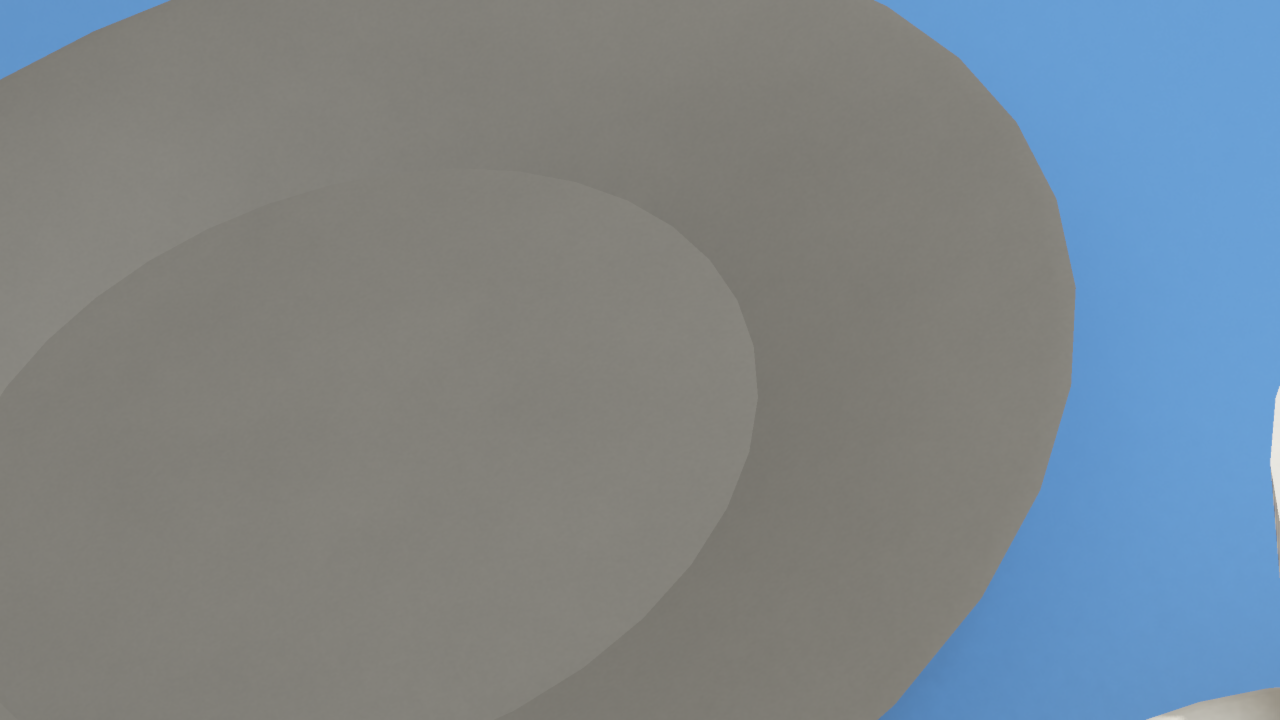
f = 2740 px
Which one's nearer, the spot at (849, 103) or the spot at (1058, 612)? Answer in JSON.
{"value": "spot at (1058, 612)"}
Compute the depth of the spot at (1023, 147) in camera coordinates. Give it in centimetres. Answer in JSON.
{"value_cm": 37.7}
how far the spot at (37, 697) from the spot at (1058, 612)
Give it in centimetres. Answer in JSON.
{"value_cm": 13.3}
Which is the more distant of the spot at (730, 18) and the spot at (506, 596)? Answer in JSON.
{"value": "spot at (730, 18)"}
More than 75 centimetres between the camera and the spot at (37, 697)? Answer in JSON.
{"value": false}
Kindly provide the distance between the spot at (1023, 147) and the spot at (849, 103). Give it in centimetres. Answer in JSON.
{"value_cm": 3.2}
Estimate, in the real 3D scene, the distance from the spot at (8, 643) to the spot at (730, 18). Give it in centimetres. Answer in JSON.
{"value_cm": 14.2}
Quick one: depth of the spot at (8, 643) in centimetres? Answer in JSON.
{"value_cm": 36.8}
